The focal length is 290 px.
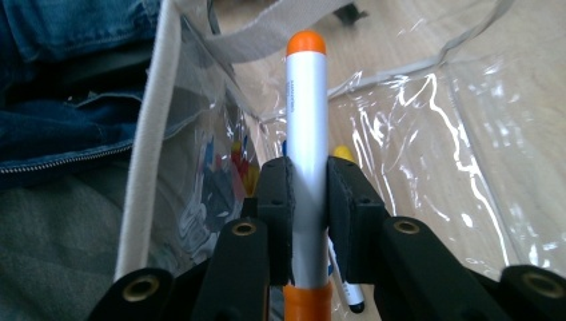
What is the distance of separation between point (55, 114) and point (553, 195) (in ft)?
1.750

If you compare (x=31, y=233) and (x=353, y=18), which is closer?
(x=31, y=233)

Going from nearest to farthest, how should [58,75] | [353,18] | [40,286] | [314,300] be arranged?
[314,300], [40,286], [353,18], [58,75]

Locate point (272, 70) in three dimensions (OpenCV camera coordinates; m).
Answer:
(-0.010, -0.100, 0.318)

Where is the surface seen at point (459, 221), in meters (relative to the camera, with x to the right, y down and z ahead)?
(0.163, 0.055, 0.264)

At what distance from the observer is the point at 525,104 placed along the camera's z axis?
0.271 metres

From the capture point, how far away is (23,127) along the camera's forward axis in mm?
251

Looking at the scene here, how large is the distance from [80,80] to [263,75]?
0.764ft

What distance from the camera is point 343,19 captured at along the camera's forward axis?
30.4 centimetres

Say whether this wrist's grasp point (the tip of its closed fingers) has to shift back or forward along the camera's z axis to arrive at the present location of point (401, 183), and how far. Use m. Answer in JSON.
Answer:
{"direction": "forward", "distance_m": 0.166}

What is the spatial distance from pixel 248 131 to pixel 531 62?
0.286m

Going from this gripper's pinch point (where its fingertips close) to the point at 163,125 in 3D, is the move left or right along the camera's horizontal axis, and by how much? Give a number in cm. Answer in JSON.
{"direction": "left", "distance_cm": 5.3}

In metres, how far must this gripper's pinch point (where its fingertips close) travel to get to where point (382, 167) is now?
0.193

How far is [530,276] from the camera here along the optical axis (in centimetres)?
5.8

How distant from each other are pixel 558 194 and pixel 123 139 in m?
0.450

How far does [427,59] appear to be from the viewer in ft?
0.958

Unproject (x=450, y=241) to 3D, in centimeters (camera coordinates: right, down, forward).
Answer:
(15.4, 7.3, 26.3)

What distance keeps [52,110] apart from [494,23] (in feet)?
1.662

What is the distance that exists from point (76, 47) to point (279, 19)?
30.8 centimetres

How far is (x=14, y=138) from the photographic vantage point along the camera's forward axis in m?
0.242

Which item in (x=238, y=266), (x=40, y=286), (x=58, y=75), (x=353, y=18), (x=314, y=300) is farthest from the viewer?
(x=58, y=75)

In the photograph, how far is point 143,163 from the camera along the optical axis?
101mm

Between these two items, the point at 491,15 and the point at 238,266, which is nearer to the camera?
the point at 238,266

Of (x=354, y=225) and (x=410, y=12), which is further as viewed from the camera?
(x=410, y=12)

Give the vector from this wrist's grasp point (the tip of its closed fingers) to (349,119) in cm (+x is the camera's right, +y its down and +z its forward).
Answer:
(6.0, -5.1, 18.4)

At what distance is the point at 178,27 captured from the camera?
105 mm

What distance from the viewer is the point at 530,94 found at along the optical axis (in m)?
0.271
